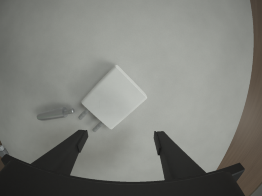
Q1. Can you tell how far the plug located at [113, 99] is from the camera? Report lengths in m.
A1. About 0.104m

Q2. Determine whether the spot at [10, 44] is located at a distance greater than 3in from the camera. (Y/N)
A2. Y

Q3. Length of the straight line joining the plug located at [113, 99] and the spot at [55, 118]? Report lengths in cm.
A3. About 7.0cm

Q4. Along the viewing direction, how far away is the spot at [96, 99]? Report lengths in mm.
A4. About 104mm

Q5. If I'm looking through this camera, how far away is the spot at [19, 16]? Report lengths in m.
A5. About 0.088m

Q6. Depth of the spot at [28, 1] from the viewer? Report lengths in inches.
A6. About 3.3in

